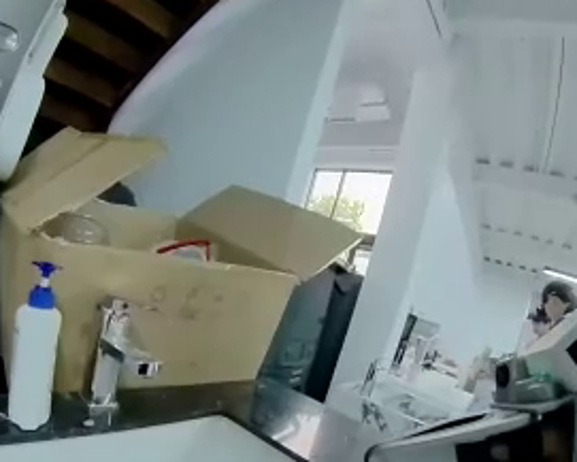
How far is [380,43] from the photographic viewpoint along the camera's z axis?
222.1cm

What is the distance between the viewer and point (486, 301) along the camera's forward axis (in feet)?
17.486

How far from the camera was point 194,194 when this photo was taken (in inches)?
53.31

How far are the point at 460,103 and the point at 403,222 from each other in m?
0.935

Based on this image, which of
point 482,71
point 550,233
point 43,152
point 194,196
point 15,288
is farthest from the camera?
point 550,233

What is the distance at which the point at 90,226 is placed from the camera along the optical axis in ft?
2.125

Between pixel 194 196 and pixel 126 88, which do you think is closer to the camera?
pixel 194 196

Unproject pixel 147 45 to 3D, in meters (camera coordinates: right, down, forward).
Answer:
(-0.741, -1.076, 1.696)

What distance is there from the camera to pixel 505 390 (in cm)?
18.6

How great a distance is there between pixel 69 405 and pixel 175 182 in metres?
1.231

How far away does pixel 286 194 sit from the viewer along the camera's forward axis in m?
1.094

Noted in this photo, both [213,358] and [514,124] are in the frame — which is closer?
[213,358]

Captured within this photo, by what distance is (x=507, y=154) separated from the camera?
281.5 centimetres

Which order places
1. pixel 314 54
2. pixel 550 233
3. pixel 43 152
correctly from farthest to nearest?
pixel 550 233
pixel 314 54
pixel 43 152

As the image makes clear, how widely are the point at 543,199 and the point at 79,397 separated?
154.44 inches

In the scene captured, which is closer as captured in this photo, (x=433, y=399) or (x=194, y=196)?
(x=194, y=196)

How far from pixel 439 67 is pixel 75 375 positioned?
2.271 metres

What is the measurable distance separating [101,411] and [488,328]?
632.3 centimetres

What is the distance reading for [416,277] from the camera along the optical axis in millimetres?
1675

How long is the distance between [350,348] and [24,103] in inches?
64.93

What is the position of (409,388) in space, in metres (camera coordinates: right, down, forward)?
(0.663, 0.793, 1.508)

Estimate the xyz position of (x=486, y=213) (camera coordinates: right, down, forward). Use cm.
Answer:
(265.8, -34.4, 416.4)

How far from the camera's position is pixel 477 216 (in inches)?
157.64
